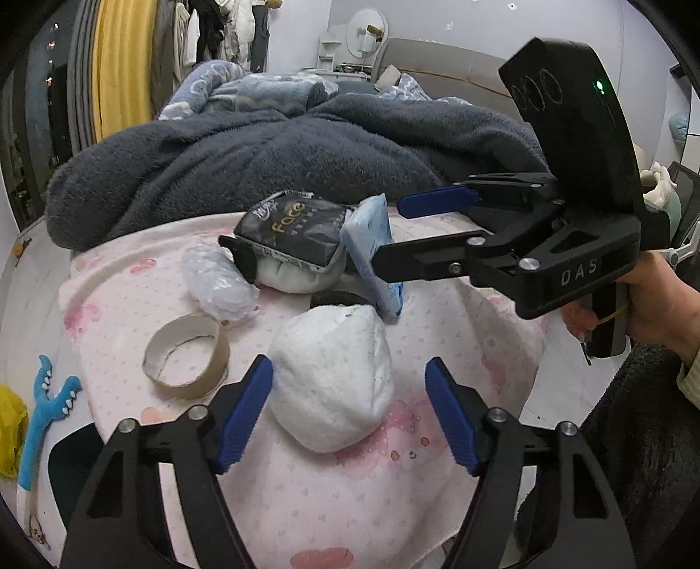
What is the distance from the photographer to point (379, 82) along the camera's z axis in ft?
4.179

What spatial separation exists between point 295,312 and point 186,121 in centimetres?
32.5

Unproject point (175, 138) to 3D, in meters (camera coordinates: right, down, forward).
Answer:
(-0.198, -0.175, 0.225)

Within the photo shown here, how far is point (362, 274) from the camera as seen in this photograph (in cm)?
16.2

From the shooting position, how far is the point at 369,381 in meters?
0.105

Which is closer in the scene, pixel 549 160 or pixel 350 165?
pixel 549 160

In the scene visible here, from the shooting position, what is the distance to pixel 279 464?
110 millimetres

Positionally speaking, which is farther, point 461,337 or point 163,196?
point 163,196

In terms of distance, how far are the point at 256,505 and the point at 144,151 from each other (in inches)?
12.56

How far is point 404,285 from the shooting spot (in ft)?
0.700

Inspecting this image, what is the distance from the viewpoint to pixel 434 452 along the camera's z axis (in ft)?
0.397

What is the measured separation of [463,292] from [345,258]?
0.320 ft

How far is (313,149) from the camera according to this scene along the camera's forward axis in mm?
271

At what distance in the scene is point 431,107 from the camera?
305mm

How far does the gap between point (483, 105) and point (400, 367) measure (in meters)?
1.794

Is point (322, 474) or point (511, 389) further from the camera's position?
point (511, 389)

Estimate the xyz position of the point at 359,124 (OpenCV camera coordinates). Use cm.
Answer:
(1.8, -26.3, 36.7)
